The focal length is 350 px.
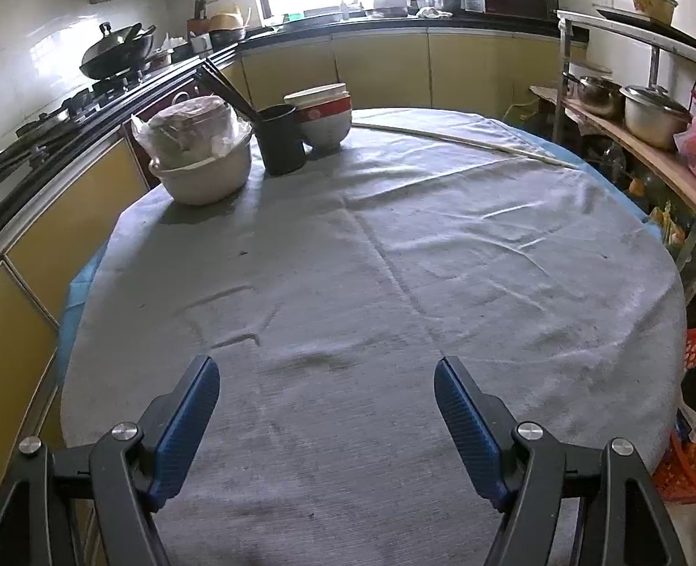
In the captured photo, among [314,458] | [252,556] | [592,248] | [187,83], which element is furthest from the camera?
[187,83]

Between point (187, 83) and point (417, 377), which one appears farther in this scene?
point (187, 83)

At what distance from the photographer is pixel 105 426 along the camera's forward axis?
0.258m

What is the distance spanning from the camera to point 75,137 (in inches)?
19.00

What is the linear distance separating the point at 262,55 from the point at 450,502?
66.49 inches

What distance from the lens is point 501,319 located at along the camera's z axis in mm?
310

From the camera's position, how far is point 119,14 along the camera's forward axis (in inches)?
41.79

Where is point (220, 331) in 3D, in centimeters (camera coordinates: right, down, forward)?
(-12.8, 5.0, 33.5)

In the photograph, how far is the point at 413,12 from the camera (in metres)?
1.319

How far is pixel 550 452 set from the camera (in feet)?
0.220

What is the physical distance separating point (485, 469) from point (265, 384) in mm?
244

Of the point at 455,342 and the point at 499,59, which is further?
the point at 499,59

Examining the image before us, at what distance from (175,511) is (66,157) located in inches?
24.44

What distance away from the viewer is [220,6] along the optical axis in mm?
1462

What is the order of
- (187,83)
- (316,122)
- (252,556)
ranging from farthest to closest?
(187,83) > (316,122) > (252,556)

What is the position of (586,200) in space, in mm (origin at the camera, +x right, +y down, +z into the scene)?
(354, -116, 421)

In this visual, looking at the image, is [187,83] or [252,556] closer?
[252,556]

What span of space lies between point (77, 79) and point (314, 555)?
164.1 cm

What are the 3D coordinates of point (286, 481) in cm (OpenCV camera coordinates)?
(-4.3, 14.8, 22.8)

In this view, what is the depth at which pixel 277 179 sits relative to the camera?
54.9 centimetres

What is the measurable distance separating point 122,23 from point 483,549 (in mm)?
2114

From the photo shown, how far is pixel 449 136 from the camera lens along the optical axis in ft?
1.968

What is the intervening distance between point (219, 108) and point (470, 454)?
0.527m
